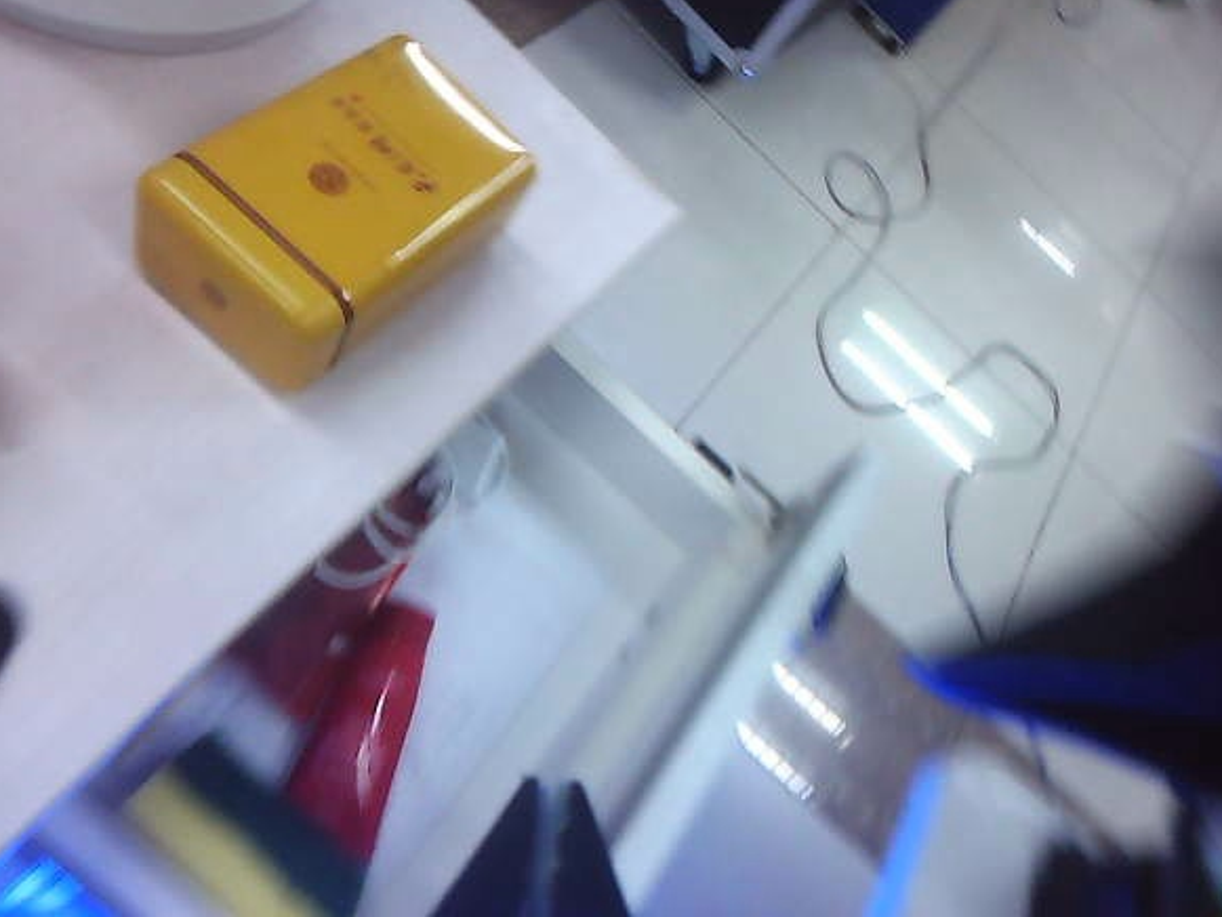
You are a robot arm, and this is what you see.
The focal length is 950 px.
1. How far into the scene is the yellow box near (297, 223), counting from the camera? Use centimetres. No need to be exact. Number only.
34
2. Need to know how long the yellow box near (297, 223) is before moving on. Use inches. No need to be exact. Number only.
6
